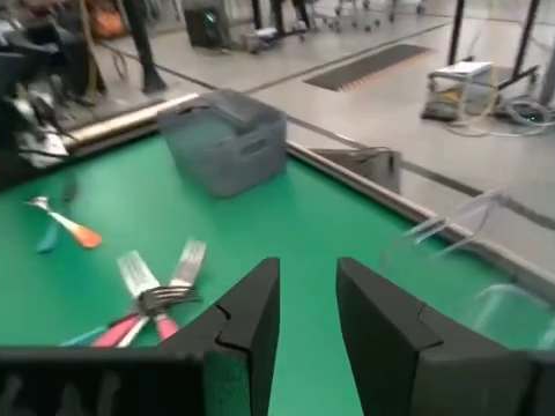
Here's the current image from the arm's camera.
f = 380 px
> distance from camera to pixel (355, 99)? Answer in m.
3.10 meters from the camera.
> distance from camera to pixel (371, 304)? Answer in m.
About 0.08 meters from the camera.
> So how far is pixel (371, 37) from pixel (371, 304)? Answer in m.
~5.11 meters
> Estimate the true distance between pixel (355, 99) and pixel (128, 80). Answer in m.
They're about 2.55 meters apart.
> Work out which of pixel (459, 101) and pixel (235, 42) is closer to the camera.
Pixel (459, 101) is the nearer one.
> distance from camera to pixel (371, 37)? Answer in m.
That's 4.59 meters.
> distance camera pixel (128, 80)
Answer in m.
About 4.11 meters.
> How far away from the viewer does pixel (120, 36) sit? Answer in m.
Estimated at 4.66 meters.
